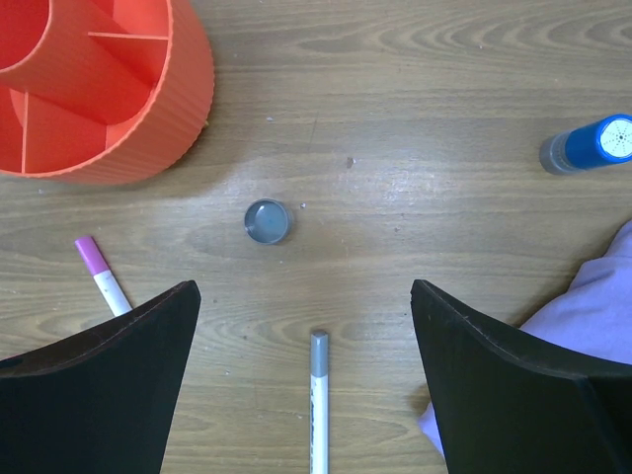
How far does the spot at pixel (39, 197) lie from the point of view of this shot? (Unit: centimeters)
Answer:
That's 29.6 centimeters.
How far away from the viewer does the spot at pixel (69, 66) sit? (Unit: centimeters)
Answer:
I'd say 18.9 centimeters.
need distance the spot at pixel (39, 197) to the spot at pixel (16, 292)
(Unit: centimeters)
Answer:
Looks like 7.8 centimeters.
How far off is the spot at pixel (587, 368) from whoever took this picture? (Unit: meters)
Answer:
I'd say 0.063 meters.
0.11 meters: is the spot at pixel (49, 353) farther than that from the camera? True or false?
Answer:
False
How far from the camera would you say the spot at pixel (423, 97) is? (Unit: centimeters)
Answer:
27.8 centimeters from the camera.
